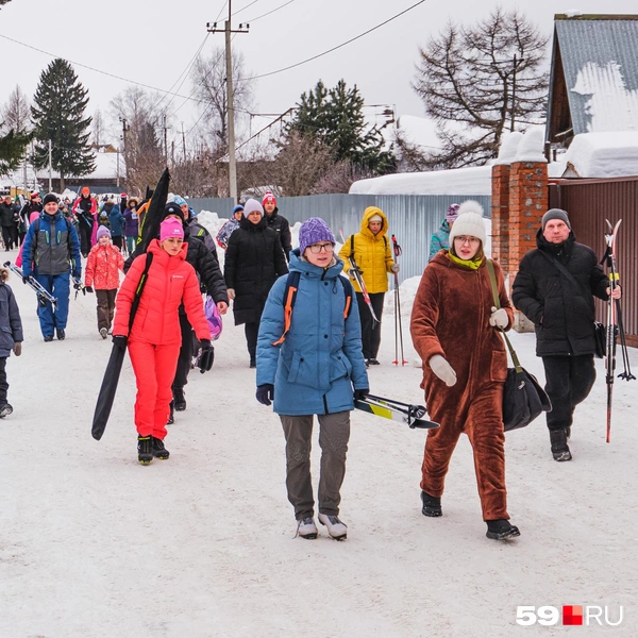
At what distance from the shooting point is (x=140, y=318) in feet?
24.9

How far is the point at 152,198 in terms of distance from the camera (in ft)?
26.3

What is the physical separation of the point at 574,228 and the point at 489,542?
8762 millimetres

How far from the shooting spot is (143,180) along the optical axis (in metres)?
52.2

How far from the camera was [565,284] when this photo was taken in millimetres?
7551

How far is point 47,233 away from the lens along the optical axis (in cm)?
1441

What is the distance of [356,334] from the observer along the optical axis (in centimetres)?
579

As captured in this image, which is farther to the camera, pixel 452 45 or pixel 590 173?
pixel 452 45

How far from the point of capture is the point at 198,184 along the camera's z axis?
175 ft

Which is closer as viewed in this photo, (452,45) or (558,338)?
(558,338)

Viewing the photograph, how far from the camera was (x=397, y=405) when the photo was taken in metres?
5.46

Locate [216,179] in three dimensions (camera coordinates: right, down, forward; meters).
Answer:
(-5.40, -7.36, 55.41)

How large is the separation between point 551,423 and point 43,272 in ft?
28.9

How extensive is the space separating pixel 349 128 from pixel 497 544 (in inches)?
1591

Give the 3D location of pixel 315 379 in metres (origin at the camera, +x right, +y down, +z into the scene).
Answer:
(-0.02, 0.32, 5.62)

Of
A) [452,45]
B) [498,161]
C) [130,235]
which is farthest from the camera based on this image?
[452,45]

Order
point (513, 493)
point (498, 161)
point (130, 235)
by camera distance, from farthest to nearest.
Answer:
1. point (130, 235)
2. point (498, 161)
3. point (513, 493)

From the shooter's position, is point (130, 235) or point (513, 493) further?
point (130, 235)

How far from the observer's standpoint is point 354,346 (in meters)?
5.75

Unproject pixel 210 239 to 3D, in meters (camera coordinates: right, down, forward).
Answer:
(-1.15, -0.84, 11.12)

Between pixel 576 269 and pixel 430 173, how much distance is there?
730 inches

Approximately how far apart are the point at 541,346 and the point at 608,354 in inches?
30.3

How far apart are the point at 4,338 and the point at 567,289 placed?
4794 millimetres
